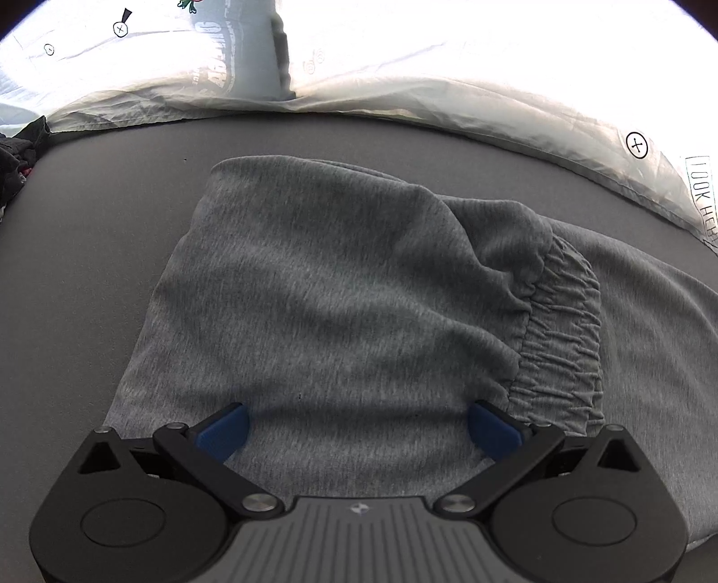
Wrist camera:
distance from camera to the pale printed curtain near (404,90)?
About 25 centimeters.

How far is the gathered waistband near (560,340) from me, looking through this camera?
About 14 centimeters.

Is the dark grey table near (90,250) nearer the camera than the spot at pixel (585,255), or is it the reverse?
The spot at pixel (585,255).

